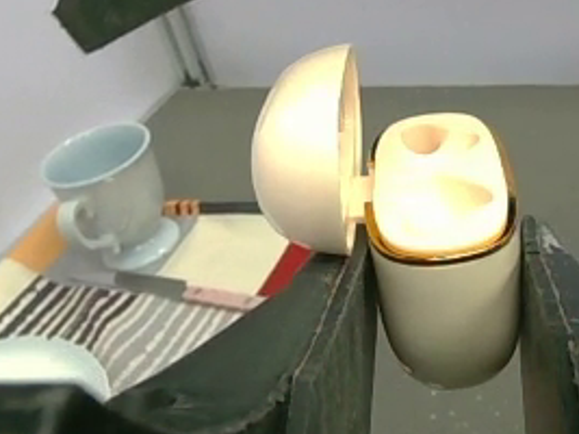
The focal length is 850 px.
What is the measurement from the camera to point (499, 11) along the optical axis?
808 millimetres

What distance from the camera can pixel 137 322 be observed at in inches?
25.91

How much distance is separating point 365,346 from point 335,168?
0.99 inches

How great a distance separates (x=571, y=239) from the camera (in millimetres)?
590

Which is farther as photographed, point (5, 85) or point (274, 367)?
point (5, 85)

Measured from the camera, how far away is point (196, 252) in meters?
0.706

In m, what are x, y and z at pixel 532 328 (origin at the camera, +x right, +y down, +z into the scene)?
(0.032, 0.015, 0.109)

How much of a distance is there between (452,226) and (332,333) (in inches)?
1.21

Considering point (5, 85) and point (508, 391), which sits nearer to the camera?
point (508, 391)

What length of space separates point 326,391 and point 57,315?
0.632 meters

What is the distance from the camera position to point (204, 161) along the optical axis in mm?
827

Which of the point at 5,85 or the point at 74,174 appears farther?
the point at 5,85

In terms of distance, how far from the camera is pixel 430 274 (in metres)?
0.119

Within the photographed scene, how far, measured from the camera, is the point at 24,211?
33.39 inches

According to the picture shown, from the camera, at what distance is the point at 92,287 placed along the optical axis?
709 millimetres

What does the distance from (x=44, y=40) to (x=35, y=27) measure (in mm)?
15

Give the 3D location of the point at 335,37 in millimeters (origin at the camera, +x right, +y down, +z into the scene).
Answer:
(50, -195, 917)

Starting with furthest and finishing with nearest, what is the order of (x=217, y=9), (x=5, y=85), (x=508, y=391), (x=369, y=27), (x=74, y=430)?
(x=217, y=9)
(x=369, y=27)
(x=5, y=85)
(x=508, y=391)
(x=74, y=430)

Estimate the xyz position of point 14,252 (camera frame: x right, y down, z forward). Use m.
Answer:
(-0.221, 0.027, 0.747)

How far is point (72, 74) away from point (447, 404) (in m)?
0.547

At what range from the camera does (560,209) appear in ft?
2.032

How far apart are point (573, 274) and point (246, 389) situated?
0.053 metres

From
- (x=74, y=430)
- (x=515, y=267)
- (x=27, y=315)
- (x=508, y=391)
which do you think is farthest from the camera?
(x=27, y=315)
